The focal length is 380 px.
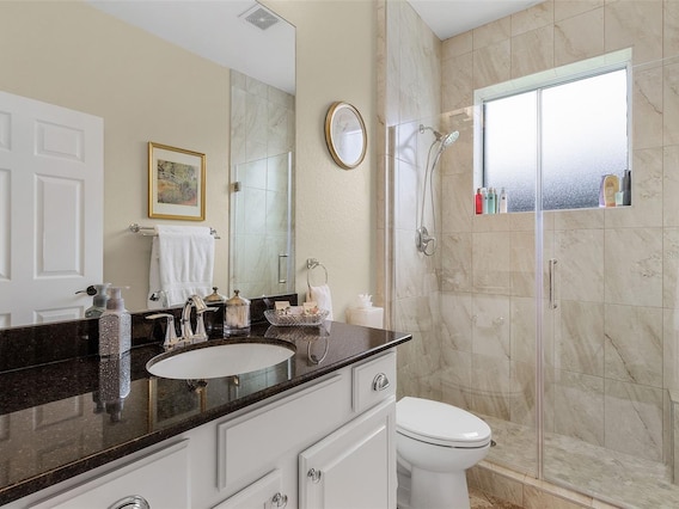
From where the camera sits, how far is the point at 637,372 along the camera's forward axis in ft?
7.05

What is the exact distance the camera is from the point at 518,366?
2389 millimetres

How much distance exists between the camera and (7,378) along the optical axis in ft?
2.71

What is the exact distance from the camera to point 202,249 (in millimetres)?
1309

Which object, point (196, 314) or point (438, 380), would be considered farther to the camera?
point (438, 380)

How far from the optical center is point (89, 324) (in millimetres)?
1012

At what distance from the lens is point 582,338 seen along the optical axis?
2.28 m

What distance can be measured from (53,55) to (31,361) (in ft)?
2.54

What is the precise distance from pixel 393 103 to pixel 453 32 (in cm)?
99

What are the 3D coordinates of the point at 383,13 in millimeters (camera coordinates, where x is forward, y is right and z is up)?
(2170, 245, 1369)

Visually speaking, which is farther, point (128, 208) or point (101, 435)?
point (128, 208)

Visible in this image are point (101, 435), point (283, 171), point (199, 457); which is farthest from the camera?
point (283, 171)

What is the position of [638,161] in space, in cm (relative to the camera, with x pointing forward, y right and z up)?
(216, 165, 51)

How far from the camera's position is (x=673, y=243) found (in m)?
2.02

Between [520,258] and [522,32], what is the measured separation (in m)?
1.47

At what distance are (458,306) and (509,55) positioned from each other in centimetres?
170

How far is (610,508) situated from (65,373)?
223cm

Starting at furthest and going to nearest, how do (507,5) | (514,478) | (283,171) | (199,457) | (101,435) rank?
(507,5) → (514,478) → (283,171) → (199,457) → (101,435)

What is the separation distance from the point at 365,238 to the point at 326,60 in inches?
36.5

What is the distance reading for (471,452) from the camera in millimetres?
1611

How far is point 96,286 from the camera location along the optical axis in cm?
103

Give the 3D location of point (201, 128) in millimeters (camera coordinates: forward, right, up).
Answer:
(1287, -476, 433)

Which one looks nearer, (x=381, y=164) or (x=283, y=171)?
(x=283, y=171)
